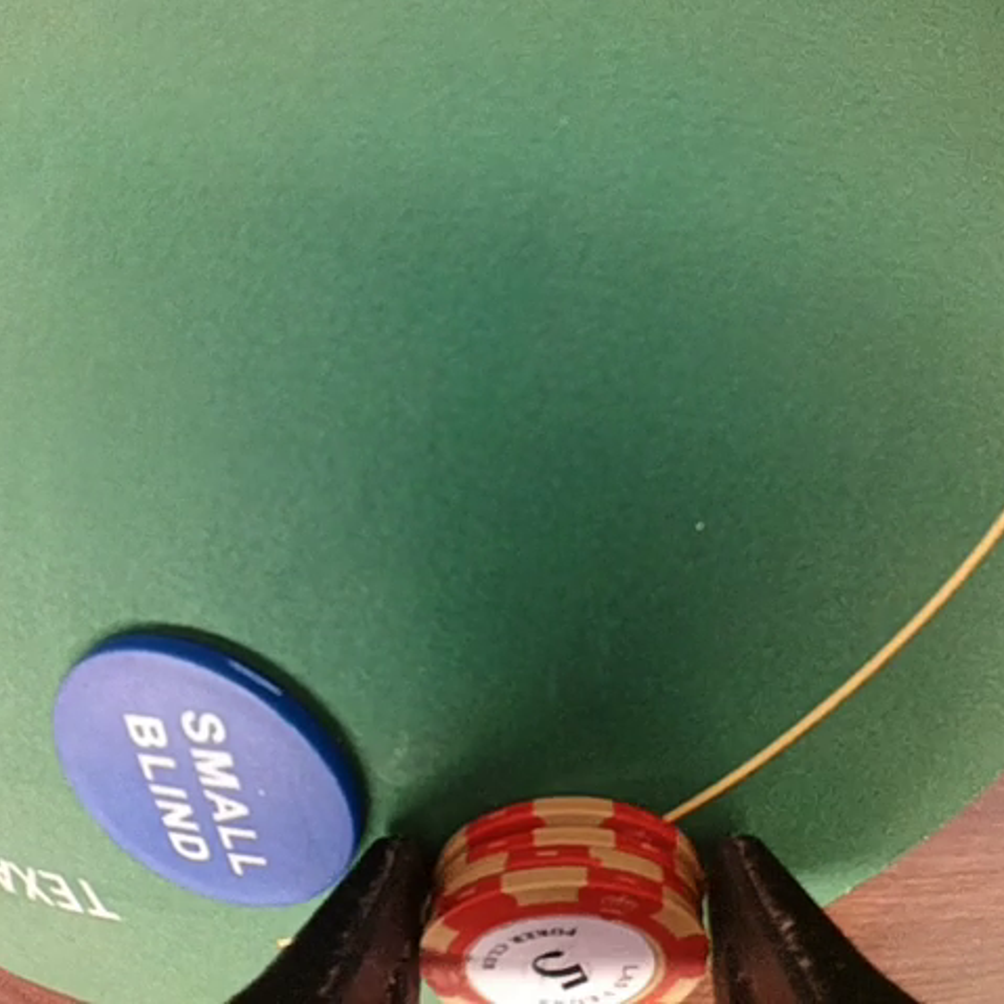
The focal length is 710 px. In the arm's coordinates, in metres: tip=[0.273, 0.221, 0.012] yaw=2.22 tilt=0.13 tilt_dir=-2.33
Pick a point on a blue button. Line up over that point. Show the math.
Blue button: pixel (202, 768)
Spot straight below the gripper: (566, 876)
Offset right in the picture ≈ -0.048 m
Offset up in the picture ≈ 0.021 m
Picture right, in the arm's axes = (cos(yaw), sin(yaw)) = (cos(2.22), sin(2.22)) = (-0.605, 0.797)
Picture up, in the arm's axes = (-sin(yaw), cos(yaw)) = (-0.797, -0.605)
Move = offset right × picture right + offset up × picture up = -0.048 × (-0.605, 0.797) + 0.021 × (-0.797, -0.605) = (0.012, -0.051) m
Target = tip + move = (0.273, 0.221) + (0.012, -0.051) = (0.285, 0.170) m
Length of the move = √(0.012² + (-0.051)²) = 0.052 m
Already lined up (within 0.02 m)? 0.052 ≥ 0.02, so no
